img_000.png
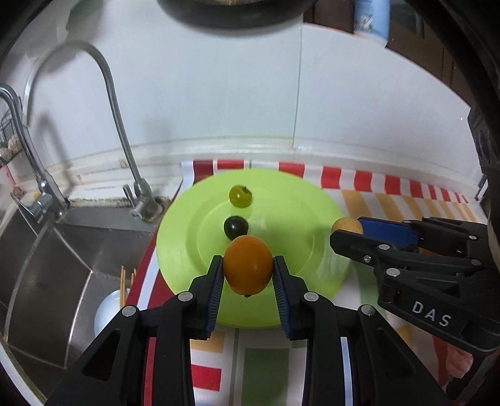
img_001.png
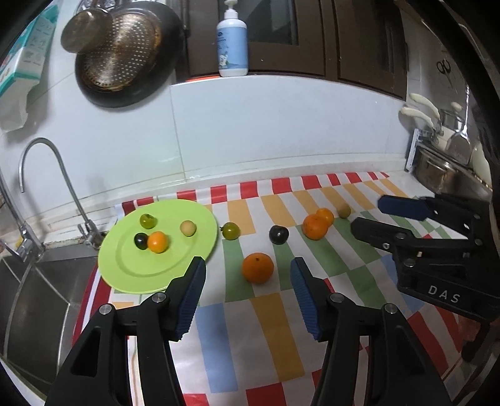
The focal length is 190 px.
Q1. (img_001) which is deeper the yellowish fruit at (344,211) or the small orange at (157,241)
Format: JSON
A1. {"result": "yellowish fruit"}

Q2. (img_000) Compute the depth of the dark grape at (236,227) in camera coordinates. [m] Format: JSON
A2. {"result_m": 0.201}

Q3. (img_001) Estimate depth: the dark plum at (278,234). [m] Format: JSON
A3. {"result_m": 0.283}

